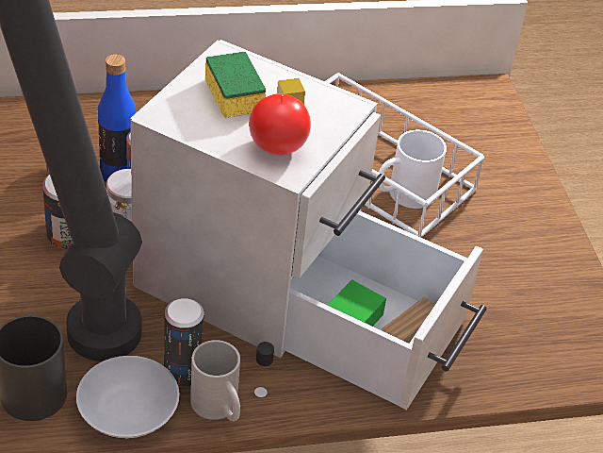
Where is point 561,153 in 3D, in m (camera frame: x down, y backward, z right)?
(-0.215, -3.637, 0.763)

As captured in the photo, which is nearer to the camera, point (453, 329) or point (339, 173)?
point (339, 173)

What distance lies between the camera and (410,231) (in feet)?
6.58

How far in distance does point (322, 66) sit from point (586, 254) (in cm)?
60.3

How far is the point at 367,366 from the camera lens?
1.73m

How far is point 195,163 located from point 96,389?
34.9 centimetres

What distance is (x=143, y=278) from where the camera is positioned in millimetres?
1854

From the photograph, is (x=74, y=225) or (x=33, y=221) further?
(x=33, y=221)

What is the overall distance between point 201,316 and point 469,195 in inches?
24.13

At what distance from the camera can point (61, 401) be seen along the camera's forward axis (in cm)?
169.7

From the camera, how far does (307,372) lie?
1785 mm

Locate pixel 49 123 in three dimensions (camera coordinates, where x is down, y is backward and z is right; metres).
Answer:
(-0.126, -1.514, -0.308)

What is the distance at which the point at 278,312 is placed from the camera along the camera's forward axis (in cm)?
174.0

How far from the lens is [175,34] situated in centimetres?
216.6

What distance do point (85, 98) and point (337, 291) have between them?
0.62 m

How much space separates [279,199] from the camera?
5.253 feet

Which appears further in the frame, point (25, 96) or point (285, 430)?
point (285, 430)
